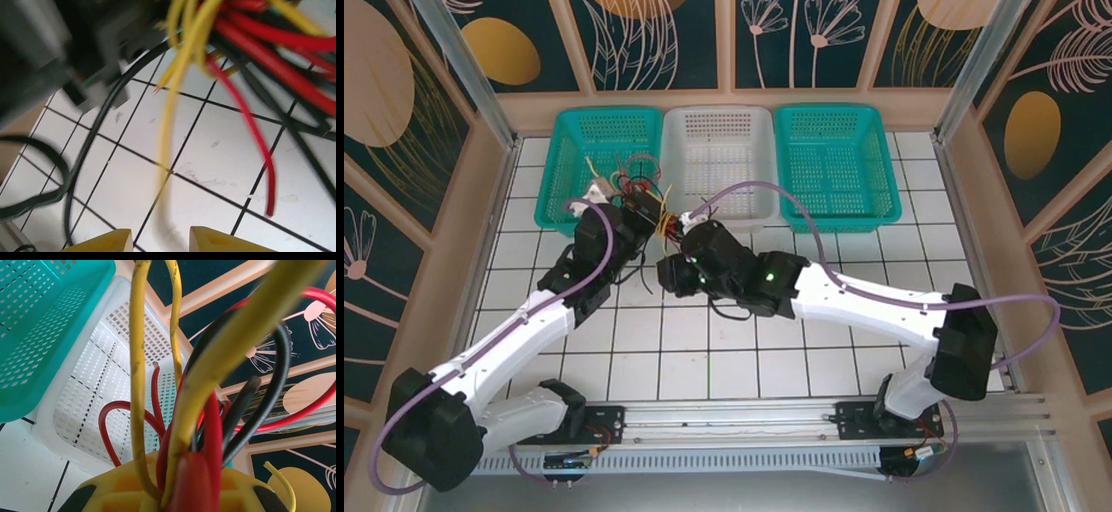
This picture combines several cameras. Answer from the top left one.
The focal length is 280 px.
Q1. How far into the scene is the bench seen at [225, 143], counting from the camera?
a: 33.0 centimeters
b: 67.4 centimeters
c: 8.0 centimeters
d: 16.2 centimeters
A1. a

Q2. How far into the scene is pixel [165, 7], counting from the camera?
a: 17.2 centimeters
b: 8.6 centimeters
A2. b

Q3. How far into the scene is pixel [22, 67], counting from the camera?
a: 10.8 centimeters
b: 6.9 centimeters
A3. b

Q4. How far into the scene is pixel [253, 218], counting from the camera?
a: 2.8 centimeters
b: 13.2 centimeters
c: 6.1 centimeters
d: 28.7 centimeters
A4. d

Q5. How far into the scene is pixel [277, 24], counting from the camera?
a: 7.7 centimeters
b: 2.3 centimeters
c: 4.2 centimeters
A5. a

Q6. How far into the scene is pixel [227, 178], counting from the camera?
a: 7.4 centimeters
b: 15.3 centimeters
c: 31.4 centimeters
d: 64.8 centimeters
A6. c

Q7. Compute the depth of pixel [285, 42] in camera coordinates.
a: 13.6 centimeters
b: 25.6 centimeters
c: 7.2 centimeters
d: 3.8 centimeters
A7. c

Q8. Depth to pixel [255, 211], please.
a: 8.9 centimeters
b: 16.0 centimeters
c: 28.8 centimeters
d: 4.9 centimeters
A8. c

